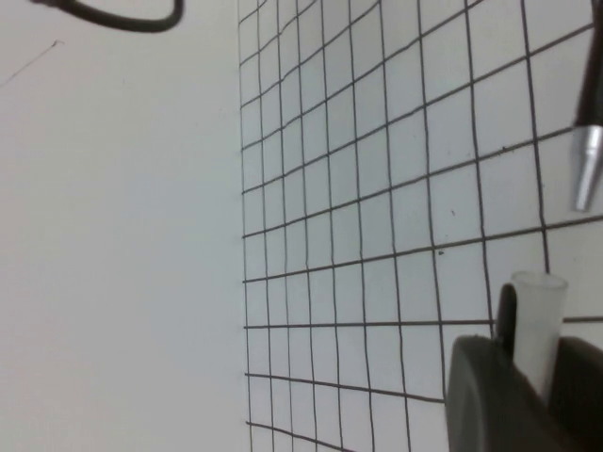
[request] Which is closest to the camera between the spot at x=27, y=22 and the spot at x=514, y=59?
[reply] spot at x=514, y=59
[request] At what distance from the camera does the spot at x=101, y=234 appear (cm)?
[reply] 52.1
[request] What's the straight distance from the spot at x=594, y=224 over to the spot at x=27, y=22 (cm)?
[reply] 48.7
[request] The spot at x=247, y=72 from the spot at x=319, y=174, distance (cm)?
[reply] 20.6
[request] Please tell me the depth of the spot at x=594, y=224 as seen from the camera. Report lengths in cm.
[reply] 27.7
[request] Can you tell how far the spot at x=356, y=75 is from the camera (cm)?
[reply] 45.6
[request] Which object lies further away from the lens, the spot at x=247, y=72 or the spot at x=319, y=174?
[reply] spot at x=247, y=72
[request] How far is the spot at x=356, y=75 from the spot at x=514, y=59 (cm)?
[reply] 15.5
